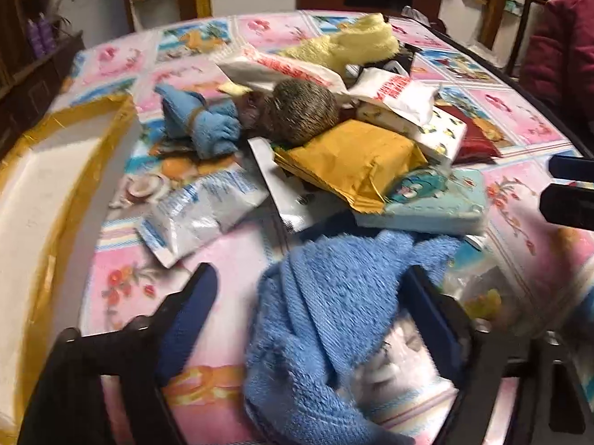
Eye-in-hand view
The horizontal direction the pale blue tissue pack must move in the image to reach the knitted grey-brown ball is left.
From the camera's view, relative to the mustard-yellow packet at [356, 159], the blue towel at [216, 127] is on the left.
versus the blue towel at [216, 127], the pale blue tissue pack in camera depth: closer
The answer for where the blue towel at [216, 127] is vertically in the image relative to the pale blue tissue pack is up.
